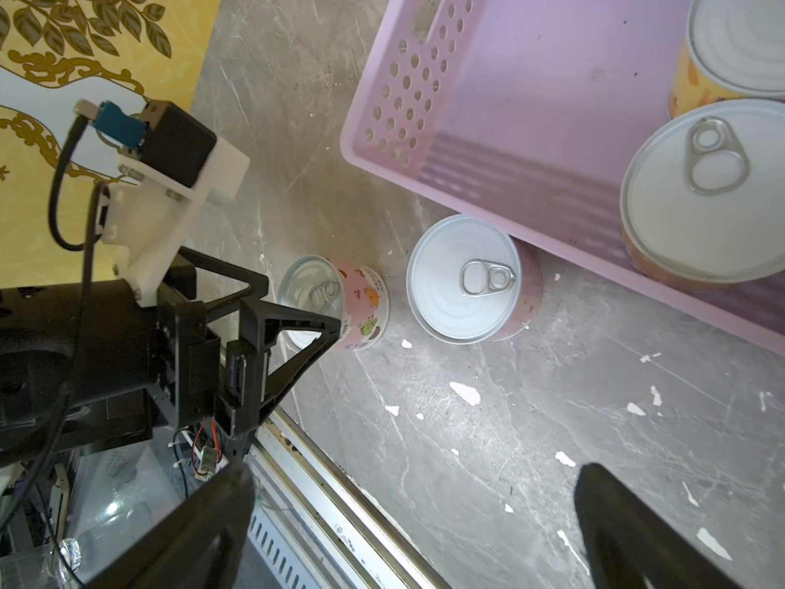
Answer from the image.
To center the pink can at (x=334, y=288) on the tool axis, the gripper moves 6 cm left and 3 cm down.
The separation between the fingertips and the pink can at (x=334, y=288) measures 19 cm.
